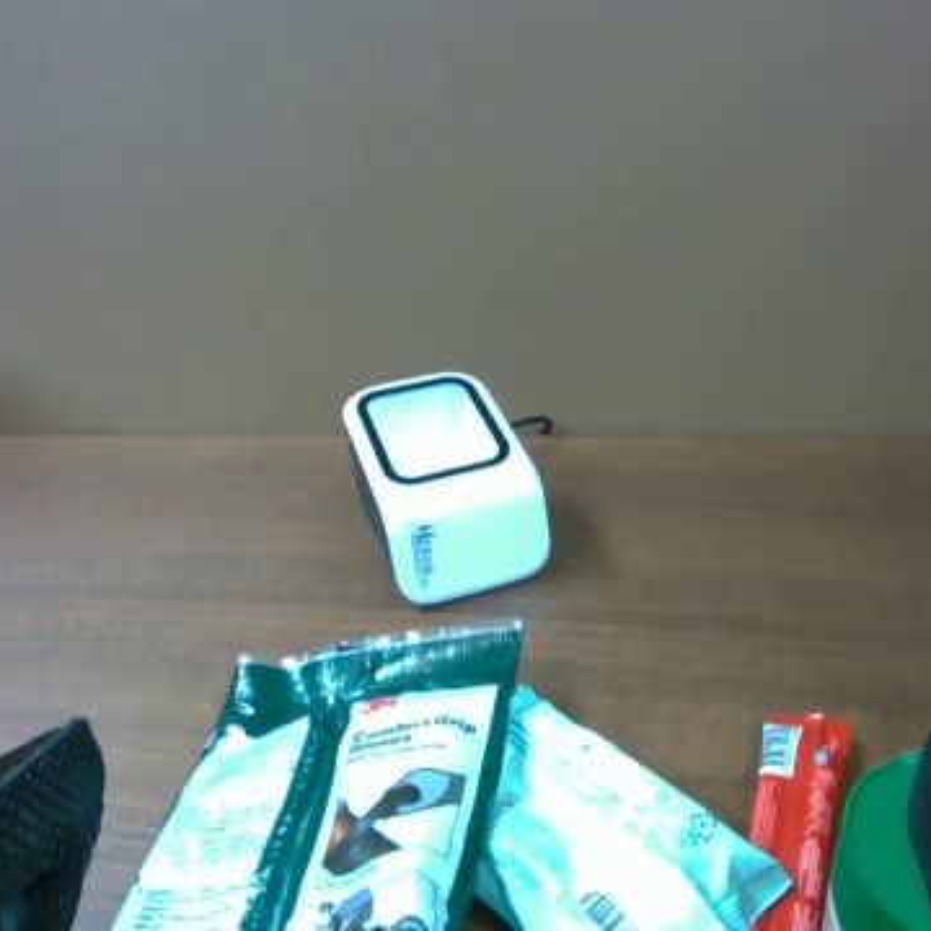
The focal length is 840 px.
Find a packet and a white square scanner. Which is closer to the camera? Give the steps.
Packet: pixel (321, 836), depth: about 28.5 cm
White square scanner: pixel (443, 464), depth: about 45.5 cm
Comparison: 28.5 < 45.5
Closer to the camera: packet
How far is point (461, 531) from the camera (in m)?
0.442
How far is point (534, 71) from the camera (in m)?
0.535
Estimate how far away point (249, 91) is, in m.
0.574
